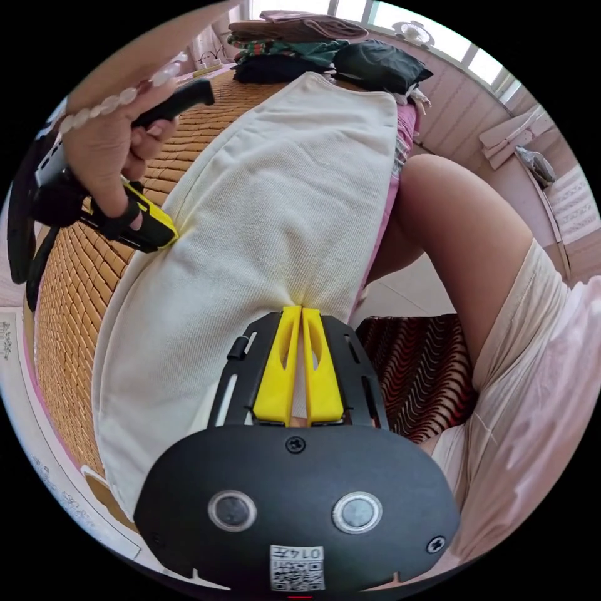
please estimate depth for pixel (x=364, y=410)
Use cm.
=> Approximately 6.1cm.
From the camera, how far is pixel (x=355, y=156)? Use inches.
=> Approximately 7.7in.
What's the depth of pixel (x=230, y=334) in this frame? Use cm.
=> Approximately 16.5cm.
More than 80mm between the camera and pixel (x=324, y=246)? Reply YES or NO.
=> YES.
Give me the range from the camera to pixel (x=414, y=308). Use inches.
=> Approximately 32.9in.
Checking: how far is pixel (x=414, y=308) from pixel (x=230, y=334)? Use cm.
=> Approximately 94.8cm.
